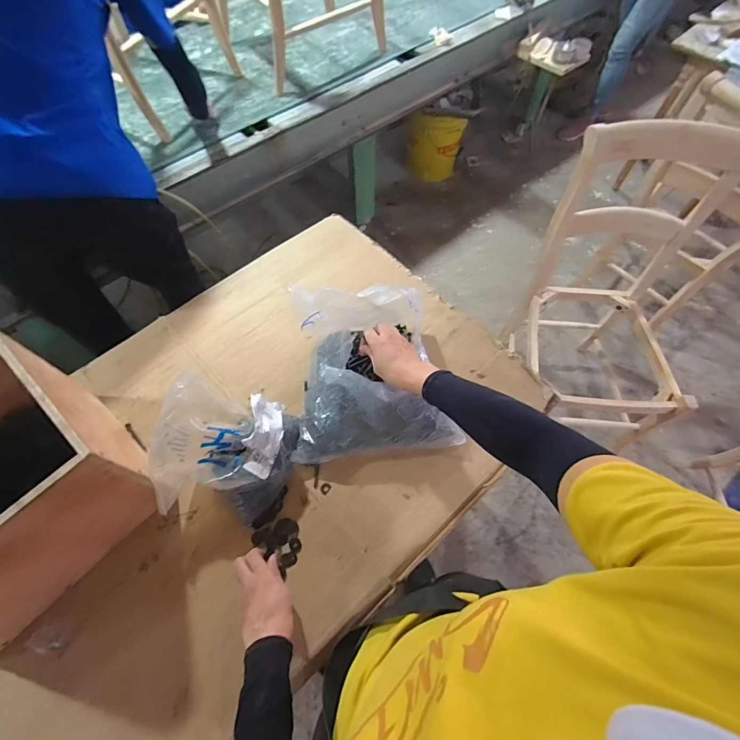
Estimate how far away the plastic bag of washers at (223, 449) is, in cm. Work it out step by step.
Endpoints: (151, 436), (289, 476)
Real size ≈ 22.6 cm
Apparent size = √((289 - 151)² + (476 - 436)²) = 144 px
Focal length ≈ 390 px
Distance = focal length × real size / apparent size = 390 × 22.6 / 144 = 61.2 cm
